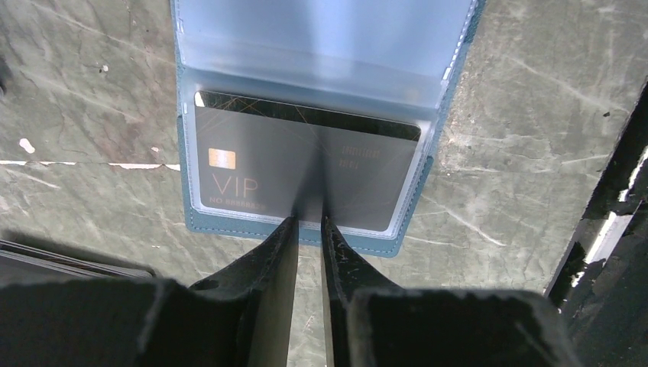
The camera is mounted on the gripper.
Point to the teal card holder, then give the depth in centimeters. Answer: (x=229, y=224), 15.5cm
